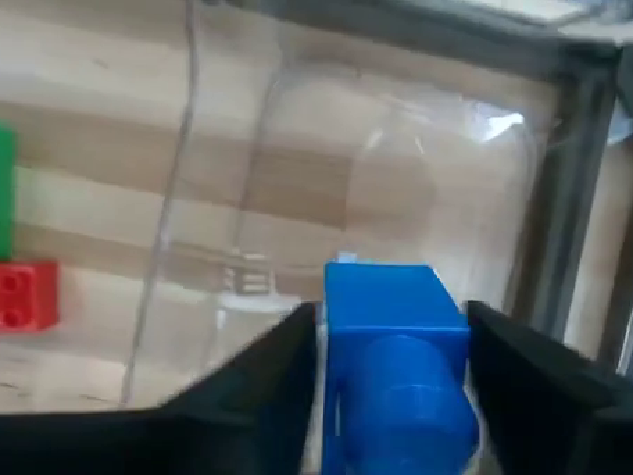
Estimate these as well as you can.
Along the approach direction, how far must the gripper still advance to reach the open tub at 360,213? 0.13 m
